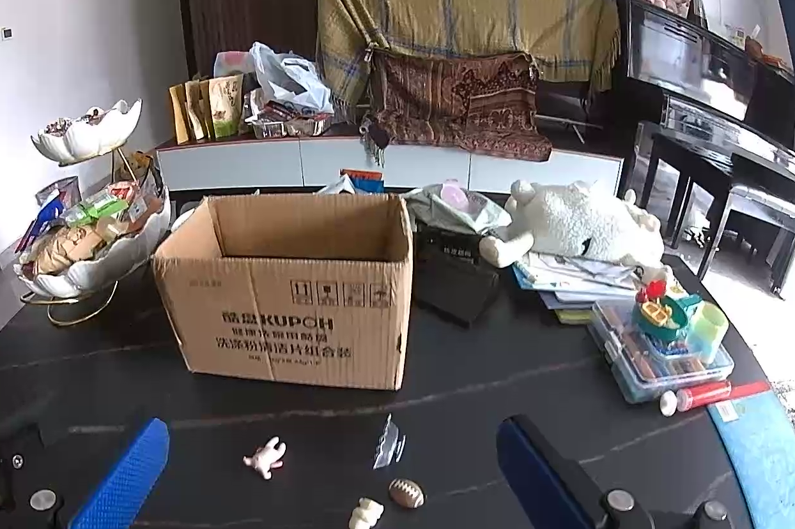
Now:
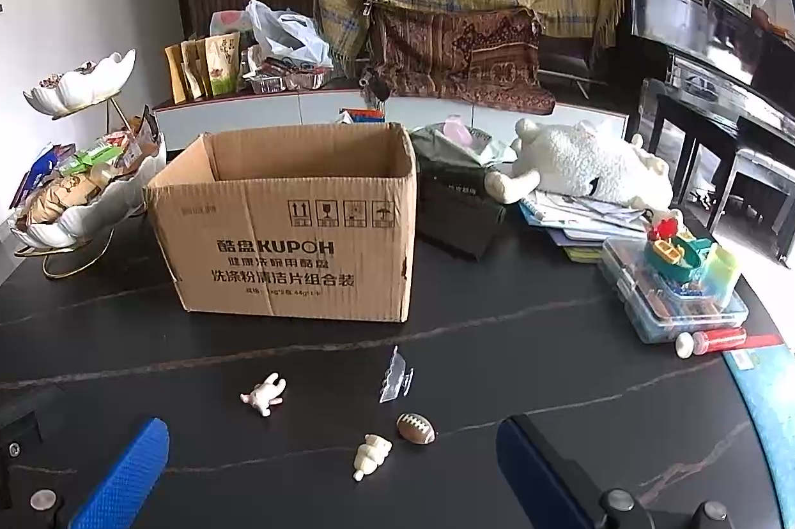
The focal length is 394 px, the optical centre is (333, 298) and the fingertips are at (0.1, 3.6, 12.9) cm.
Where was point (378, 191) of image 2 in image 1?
[376, 275]
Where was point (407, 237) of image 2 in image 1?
[402, 315]
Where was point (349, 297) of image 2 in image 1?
[347, 367]
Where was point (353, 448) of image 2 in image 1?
[348, 510]
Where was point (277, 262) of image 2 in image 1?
[279, 334]
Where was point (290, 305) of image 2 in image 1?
[290, 372]
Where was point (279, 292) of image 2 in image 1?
[280, 360]
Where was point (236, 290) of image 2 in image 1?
[238, 355]
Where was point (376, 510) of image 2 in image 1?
out of view
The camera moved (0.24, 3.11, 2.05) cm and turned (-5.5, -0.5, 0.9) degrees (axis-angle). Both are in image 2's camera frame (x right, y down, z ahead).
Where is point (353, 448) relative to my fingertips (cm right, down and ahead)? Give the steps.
Same point in image 1: (348, 510)
Lens distortion: too large to triangulate
Estimated depth ≈ 28.6 cm
Right of the camera ≈ 1.6 cm
Down from the camera ≈ 11.5 cm
Offset = (right, down, depth) - fingertips = (1.6, 11.5, 28.6) - (0.1, 3.6, 12.9) = (1.5, 7.9, 15.7) cm
Between the fingers? no
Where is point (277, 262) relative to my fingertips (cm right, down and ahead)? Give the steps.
Same point in image 1: (279, 334)
Lens distortion: small
Without the rotation = (279, 334) rotated by (5.5, 0.5, -0.9) degrees = (283, 297)
Parallax in y = 297 - 262 = 35 px
Pixels from centre = 297 - 298 = -1 px
Depth = (focal length * move down - pixels from centre * move ahead) / parallax = (394 * 3.11 - (-1) * 2.05) / 35 = (1225.34 - (-2.05)) / 35 = 1227.39 / 35 = 35.1 cm
Right of the camera = (x - centre x) * depth / focal length = (277 - 333) * 35.1 / 394 = -5.0 cm
Down from the camera = (y - centre y) * depth / focal length = (262 - 298) * 35.1 / 394 = -3.2 cm
Offset = (right, down, depth) - fingertips = (-5.0, -3.2, 35.1) - (0.1, 3.6, 12.9) = (-5.1, -6.8, 22.2) cm
Between the fingers? no
